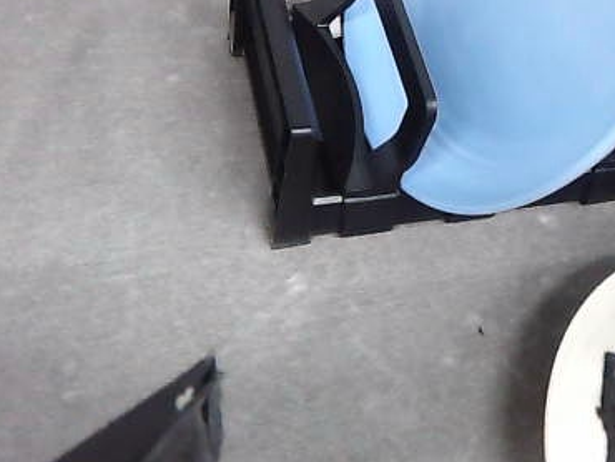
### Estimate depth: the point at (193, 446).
Roughly 11.4 centimeters.

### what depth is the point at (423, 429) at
Roughly 29.5 centimeters.

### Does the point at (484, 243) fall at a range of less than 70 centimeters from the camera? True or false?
True.

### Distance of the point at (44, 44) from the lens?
Roughly 36.8 centimeters.

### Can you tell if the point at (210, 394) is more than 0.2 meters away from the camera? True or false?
False.

